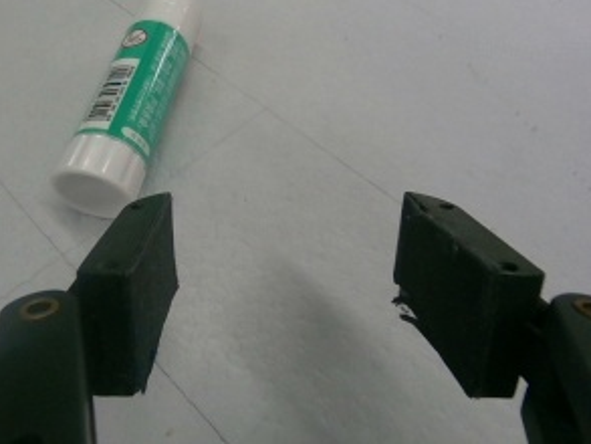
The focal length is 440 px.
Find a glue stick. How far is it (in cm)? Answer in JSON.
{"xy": [101, 172], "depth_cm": 12.4}
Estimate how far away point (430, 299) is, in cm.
8.6
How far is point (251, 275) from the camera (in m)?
0.13
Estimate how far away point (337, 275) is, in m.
0.14
